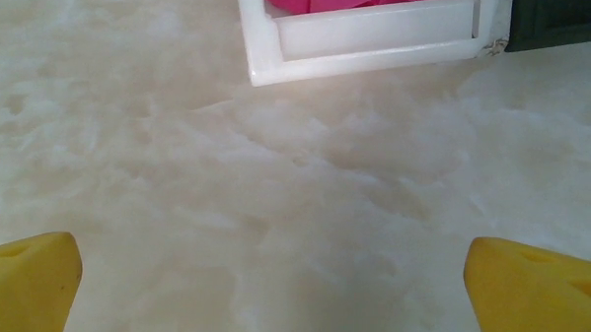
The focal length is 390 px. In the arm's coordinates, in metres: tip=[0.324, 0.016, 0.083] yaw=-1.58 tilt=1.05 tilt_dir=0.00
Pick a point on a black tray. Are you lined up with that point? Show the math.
Black tray: pixel (542, 13)
Where the gripper would land, going straight down: (272, 302)
Error right in the picture ≈ 0.119 m
Error up in the picture ≈ 0.109 m
Picture right, in the arm's axes = (cos(yaw), sin(yaw)) = (cos(-1.58), sin(-1.58)) = (-0.009, -1.000)
Picture up, in the arm's axes = (-sin(yaw), cos(yaw)) = (1.000, -0.009)
Move = error right * picture right + error up * picture up = 0.119 * (-0.009, -1.000) + 0.109 * (1.000, -0.009) = (0.108, -0.120) m
Target = tip + move = (0.324, 0.016) + (0.108, -0.120) = (0.432, -0.104) m
Distance to move = sqrt(0.108^2 + (-0.120)^2) = 0.161 m
Lined up (within 0.02 m)? 0.161 >= 0.02, so no
